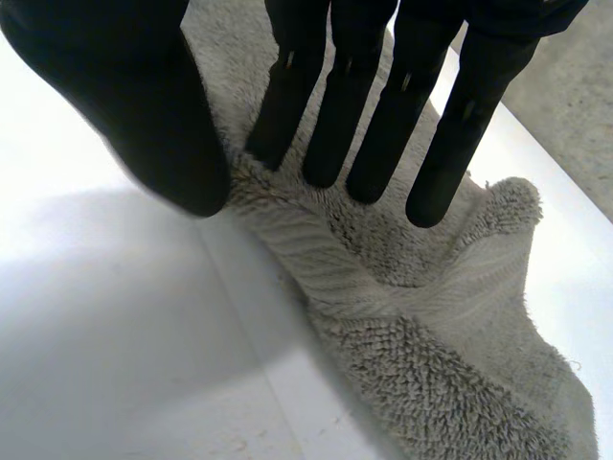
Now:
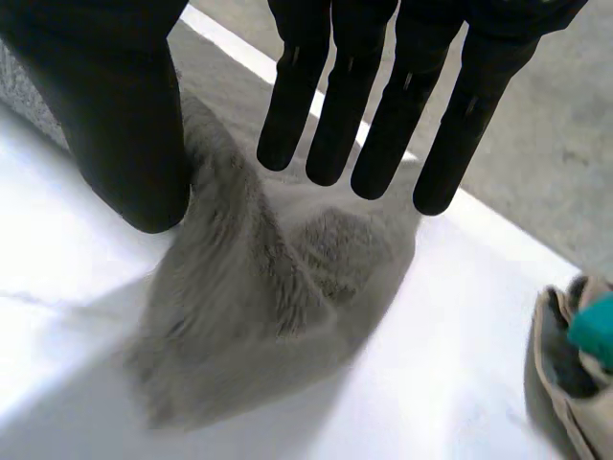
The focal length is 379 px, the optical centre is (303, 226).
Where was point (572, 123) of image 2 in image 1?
out of view
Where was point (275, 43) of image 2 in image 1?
hidden
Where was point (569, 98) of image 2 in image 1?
out of view
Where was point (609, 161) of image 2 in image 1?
out of view
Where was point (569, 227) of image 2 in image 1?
out of view
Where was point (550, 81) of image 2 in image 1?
out of view
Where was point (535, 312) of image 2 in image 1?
out of view
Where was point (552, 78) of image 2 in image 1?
out of view
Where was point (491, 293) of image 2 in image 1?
out of view
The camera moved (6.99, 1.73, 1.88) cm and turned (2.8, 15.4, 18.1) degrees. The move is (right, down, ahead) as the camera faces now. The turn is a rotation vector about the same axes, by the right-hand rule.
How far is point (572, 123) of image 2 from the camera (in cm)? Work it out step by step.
Match in image 1: out of view, so can't triangulate
Estimated depth ≈ 44.8 cm
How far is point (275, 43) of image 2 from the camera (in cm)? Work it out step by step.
Match in image 1: hidden, so can't triangulate
Estimated depth ≈ 59.2 cm
